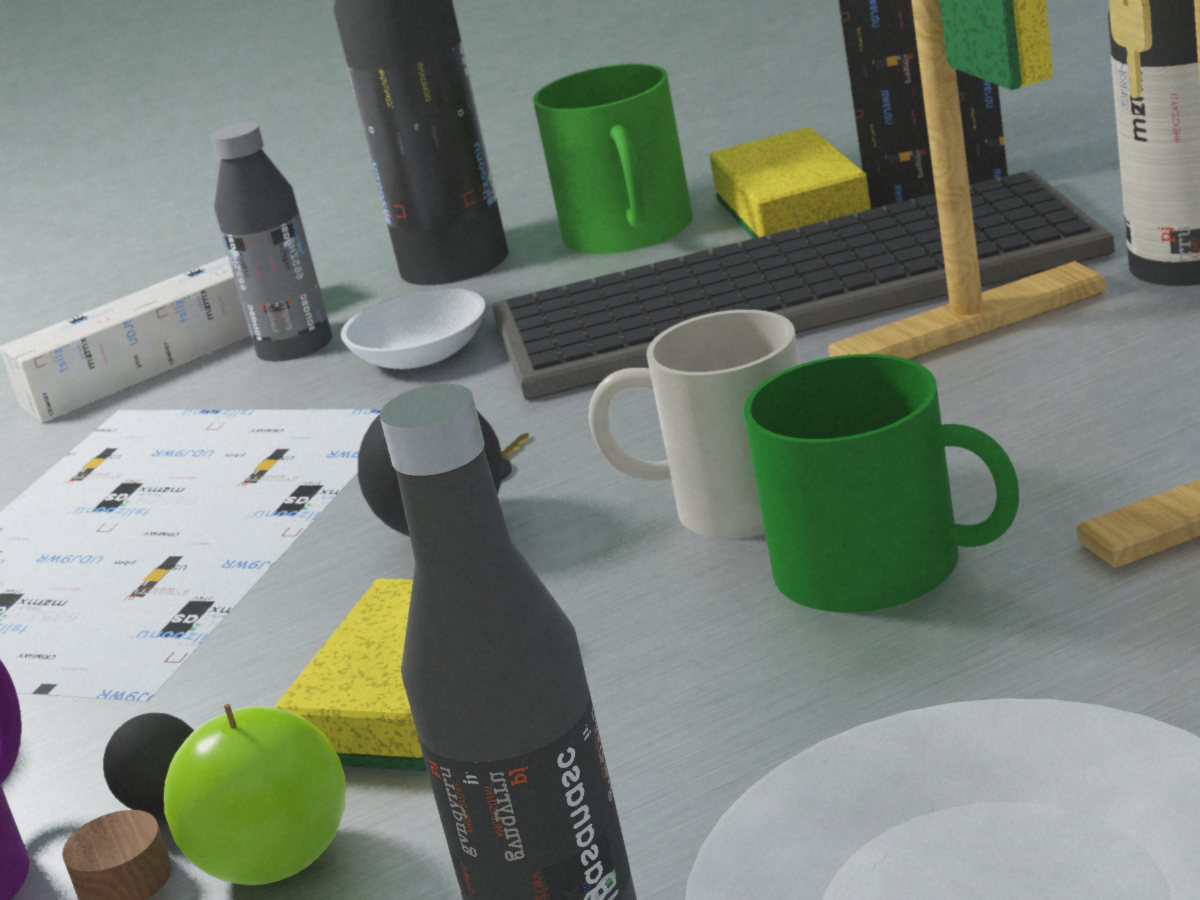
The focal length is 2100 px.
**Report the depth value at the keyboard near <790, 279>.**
Estimated at 1.25 metres.

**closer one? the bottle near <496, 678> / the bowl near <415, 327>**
The bottle, by the look of it.

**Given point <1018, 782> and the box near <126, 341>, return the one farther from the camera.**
The box near <126, 341> is more distant.

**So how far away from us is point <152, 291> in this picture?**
It's roughly 1.36 metres from the lens.

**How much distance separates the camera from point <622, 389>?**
1.03 metres, roughly.

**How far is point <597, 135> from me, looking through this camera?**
1.35 metres from the camera.

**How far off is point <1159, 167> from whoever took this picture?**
Somewhere near 1.15 metres.

